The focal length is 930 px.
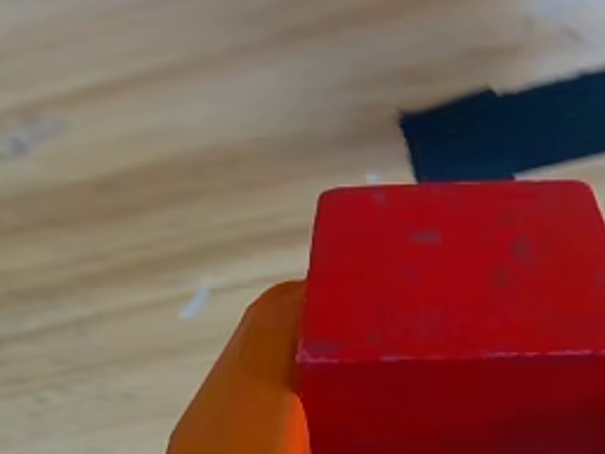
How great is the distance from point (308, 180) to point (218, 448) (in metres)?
0.104

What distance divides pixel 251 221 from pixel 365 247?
0.089m

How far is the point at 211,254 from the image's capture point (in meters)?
0.215

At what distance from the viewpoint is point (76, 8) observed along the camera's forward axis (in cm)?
18.5

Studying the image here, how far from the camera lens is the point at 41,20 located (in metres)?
0.187

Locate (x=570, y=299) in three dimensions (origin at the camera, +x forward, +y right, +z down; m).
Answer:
(0.110, 0.033, 0.009)

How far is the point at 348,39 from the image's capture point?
0.182 metres

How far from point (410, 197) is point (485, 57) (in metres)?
0.063

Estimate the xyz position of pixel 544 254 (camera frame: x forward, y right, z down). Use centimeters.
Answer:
(11.8, 3.1, 0.4)

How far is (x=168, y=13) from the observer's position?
183 millimetres

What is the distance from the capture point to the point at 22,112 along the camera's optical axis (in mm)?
199

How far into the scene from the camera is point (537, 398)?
107 millimetres

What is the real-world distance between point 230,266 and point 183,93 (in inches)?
1.71

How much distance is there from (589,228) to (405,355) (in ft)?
0.111

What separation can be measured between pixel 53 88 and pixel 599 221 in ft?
0.389

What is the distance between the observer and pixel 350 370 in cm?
10.7

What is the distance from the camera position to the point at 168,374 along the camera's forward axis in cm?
23.7

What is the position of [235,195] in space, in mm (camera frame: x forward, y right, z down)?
(205, -14, -7)
